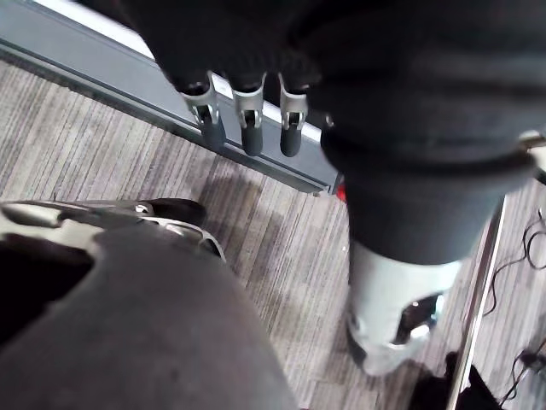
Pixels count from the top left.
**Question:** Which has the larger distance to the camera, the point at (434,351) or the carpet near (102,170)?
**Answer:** The point at (434,351)

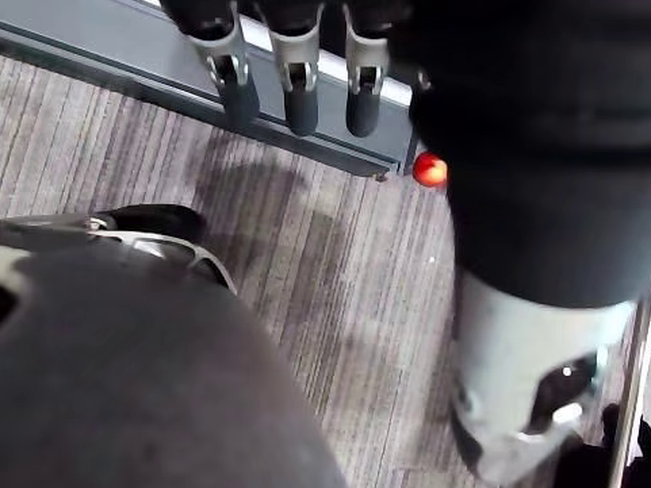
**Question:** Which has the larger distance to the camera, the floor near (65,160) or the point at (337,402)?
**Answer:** The point at (337,402)

